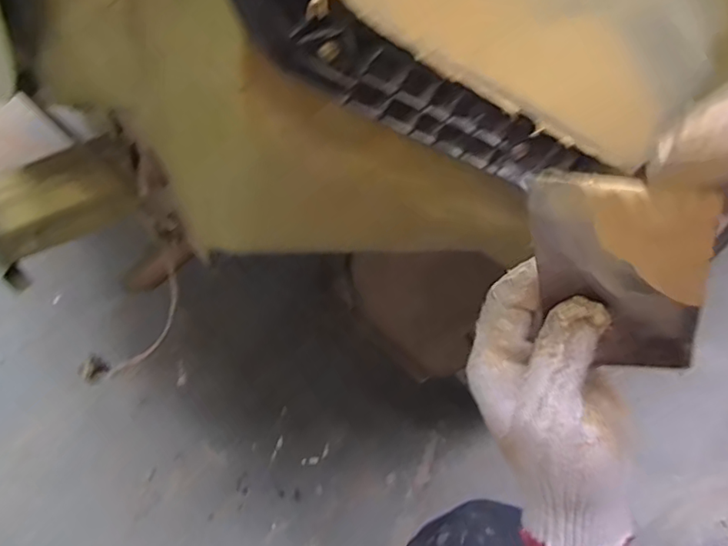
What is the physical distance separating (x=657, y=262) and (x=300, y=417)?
0.788 meters

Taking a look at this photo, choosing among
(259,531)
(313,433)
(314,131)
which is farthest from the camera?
(313,433)

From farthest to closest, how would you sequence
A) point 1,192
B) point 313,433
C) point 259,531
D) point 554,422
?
point 313,433
point 259,531
point 1,192
point 554,422

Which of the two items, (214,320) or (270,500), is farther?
(214,320)

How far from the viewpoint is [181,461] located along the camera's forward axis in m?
0.914

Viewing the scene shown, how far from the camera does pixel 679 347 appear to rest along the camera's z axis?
0.310 m

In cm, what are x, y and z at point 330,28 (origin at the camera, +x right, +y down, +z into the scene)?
(-1.6, -11.7, 27.7)

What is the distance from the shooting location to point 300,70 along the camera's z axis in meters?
0.289

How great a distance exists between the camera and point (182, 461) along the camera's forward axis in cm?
91.5

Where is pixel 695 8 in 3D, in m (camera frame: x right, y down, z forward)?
(0.192, -0.153, 0.341)

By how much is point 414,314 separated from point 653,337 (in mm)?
369

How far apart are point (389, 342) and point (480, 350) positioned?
46.2 cm

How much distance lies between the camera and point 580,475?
29.0cm

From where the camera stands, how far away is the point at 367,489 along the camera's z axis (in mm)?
910

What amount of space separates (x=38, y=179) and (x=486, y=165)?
42.2 cm

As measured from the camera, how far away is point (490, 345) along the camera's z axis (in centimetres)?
32.3

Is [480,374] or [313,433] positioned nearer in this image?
[480,374]

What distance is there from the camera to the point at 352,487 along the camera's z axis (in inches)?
35.84

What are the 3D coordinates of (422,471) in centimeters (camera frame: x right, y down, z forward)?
(9.3, 31.8, 93.3)

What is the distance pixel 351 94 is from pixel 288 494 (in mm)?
750

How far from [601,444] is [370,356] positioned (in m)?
0.713

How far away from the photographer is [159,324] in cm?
100.1
